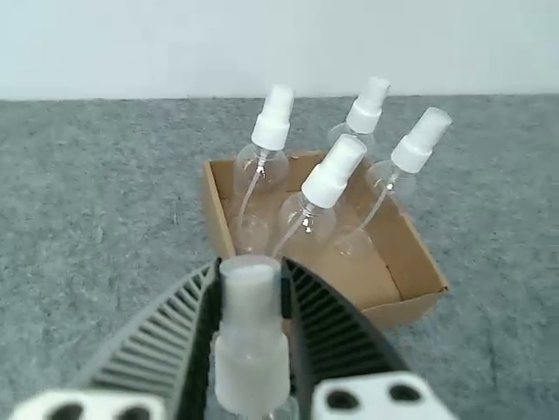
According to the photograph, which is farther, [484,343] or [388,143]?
[388,143]

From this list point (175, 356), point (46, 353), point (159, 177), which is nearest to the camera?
point (175, 356)

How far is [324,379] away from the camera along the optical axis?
79mm

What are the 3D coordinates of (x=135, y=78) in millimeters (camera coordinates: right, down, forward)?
(-186, -176, 514)

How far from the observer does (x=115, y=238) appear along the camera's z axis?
400 mm

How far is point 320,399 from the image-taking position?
0.234 ft

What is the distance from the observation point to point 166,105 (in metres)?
0.52

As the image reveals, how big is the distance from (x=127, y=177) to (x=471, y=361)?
1.328 ft

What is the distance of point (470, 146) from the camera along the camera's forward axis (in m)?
0.57

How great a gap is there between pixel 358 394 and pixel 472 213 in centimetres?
47.7

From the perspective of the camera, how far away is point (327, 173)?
32.0 cm

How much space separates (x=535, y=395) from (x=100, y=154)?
514 millimetres

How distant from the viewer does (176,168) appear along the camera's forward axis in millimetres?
460

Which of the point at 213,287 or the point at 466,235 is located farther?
the point at 466,235

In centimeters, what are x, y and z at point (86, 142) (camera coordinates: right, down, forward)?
(-22.6, -8.5, 46.6)

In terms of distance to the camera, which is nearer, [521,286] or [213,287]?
[213,287]

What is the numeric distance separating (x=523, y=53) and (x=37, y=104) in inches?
27.57

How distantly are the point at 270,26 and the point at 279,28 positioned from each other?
0.01 m

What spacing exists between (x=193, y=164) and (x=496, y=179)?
402 millimetres

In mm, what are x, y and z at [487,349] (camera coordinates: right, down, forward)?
(206, 133, 390)

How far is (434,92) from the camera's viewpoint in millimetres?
638

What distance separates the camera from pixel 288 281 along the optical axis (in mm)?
123

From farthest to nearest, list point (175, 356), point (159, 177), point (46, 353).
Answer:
1. point (159, 177)
2. point (46, 353)
3. point (175, 356)
